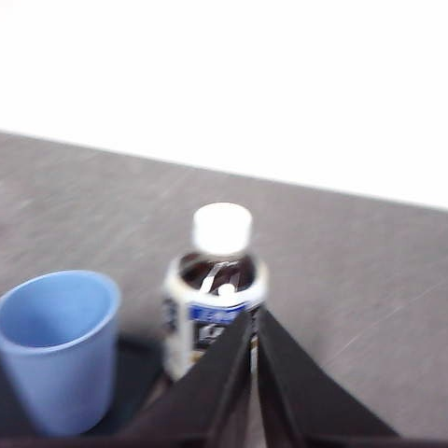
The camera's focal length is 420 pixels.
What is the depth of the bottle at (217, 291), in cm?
24.3
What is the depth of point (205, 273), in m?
0.23
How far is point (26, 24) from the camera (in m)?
0.71
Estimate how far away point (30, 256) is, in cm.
51.5
